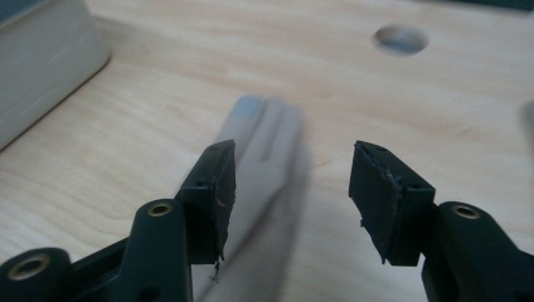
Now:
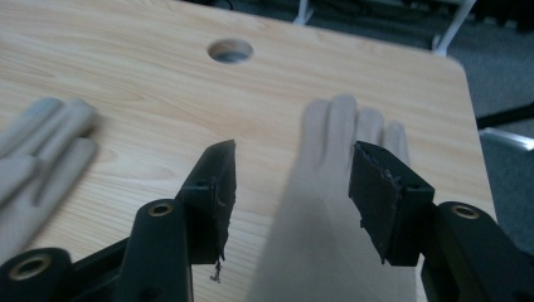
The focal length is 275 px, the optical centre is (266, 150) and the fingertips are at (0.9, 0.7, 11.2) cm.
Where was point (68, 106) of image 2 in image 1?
[275, 106]
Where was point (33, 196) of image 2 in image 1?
[285, 204]
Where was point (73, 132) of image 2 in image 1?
[296, 135]
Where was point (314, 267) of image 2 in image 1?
out of view
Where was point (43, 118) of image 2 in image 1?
[256, 121]
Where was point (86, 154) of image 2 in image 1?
[305, 158]
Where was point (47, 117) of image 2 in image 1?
[259, 120]
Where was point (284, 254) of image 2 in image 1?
out of view
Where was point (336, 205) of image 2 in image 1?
out of view
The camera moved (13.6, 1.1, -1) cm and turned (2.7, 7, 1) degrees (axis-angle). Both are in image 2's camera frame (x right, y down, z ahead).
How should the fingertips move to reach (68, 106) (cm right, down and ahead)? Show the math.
Same point in image 1: (275, 106)
Lens distortion: small
Corrected for the turn = (275, 106) rotated by (-2.7, -7, -1) degrees = (241, 119)
Shift in x = 241 - 68 = 173 px
Pixels from centre = 241 - 266 = -25 px
Depth = (focal length * move right - pixels from centre * move ahead) / shift = (275 * 13.6 - (-25) * (-1)) / 173 = (3740 - 25) / 173 = 3715 / 173 = 21.5 cm
Right of the camera ~ -15.7 cm
Down from the camera ~ -3.5 cm
From the fingertips = (right, down, depth) - fingertips = (-15.7, -3.5, 21.5) - (0.9, 0.7, 11.2) = (-16.6, -4.2, 10.3) cm
Between the fingers? no
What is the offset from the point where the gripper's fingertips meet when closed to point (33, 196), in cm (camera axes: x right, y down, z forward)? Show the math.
Same point in image 1: (285, 204)
Lens distortion: small
Corrected for the turn = (285, 204) rotated by (-2.7, -7, -1) degrees = (252, 217)
Shift in x = 252 - 33 = 219 px
Pixels from centre = 252 - 266 = -14 px
Depth = (focal length * move right - pixels from centre * move ahead) / shift = (275 * 13.6 - (-14) * (-1)) / 219 = (3740 - 14) / 219 = 3726 / 219 = 17.0 cm
Right of the camera ~ -14.6 cm
Down from the camera ~ 2.9 cm
From the fingertips = (right, down, depth) - fingertips = (-14.6, 2.9, 17.0) - (0.9, 0.7, 11.2) = (-15.5, 2.2, 5.8) cm
Between the fingers? no
